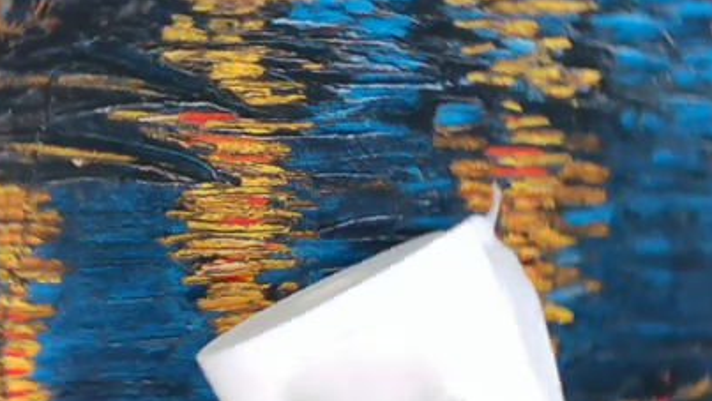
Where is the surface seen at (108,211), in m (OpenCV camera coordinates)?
(-0.117, 0.005, 0.383)

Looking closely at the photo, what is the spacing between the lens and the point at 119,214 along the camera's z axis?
1.257ft

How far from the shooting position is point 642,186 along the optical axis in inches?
14.91

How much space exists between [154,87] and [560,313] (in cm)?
22.2

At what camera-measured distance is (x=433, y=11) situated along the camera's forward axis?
374 millimetres

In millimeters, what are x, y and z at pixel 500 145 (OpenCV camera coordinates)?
(69, -26, 378)

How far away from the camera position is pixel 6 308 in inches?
15.16

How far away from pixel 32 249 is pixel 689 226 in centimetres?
31.4

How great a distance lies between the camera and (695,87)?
0.375 m

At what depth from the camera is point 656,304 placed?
383 millimetres

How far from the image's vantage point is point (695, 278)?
15.02 inches

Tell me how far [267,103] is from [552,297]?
0.543ft

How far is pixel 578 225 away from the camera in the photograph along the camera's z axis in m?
0.381

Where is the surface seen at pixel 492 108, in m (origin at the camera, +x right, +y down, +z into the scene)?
(0.064, -0.043, 0.377)

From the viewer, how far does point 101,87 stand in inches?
14.88

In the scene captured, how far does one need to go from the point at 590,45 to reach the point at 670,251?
106mm

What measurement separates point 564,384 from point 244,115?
202 millimetres

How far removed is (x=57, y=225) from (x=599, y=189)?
259mm
